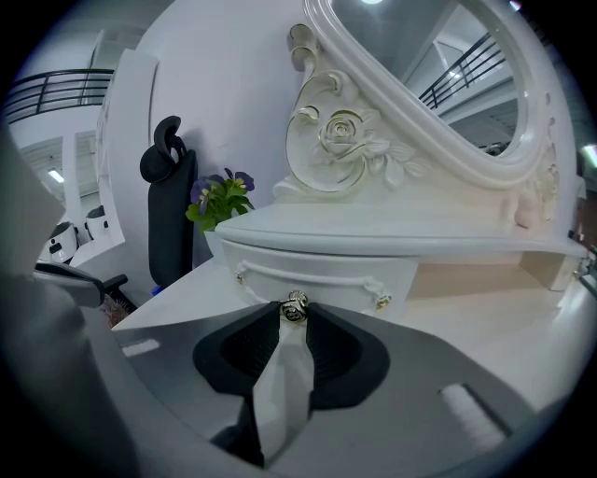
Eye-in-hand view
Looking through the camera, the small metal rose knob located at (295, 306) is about 10.3 centimetres away.
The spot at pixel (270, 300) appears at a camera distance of 12.3 centimetres.
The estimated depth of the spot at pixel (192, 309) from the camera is 13.9 centimetres.
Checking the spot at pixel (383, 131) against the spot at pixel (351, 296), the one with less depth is the spot at pixel (351, 296).
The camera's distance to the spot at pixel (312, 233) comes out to 9.2 centimetres.
